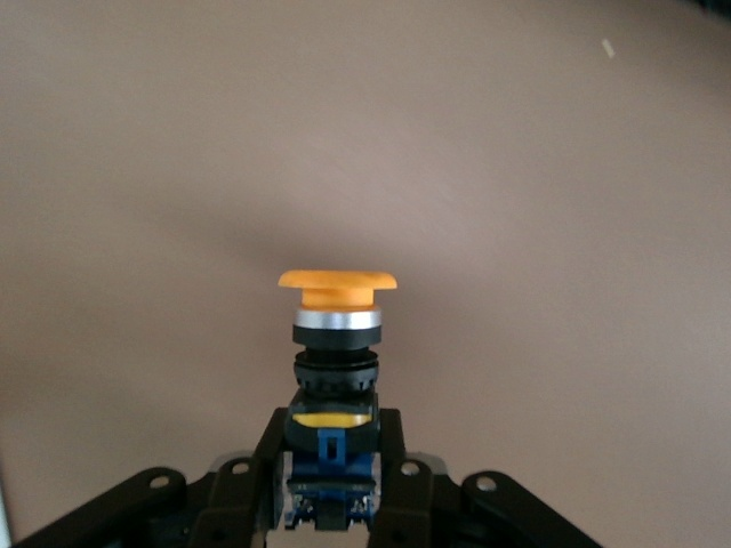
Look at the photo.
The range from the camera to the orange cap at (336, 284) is 13.8 cm.
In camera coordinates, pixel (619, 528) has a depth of 42.9 cm.
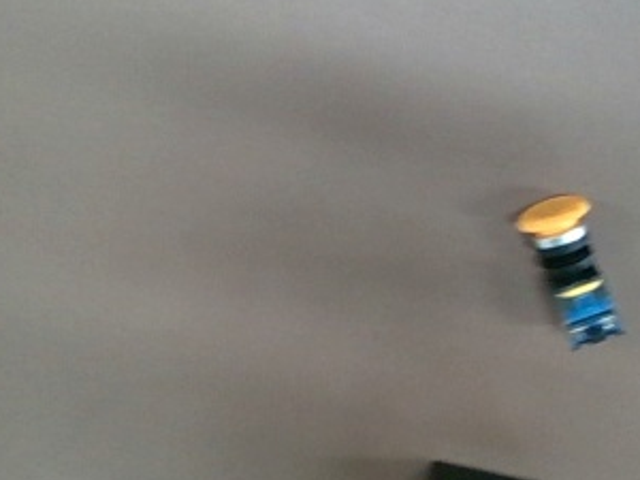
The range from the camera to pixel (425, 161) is 46.0 cm.
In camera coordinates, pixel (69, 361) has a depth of 51.8 cm.
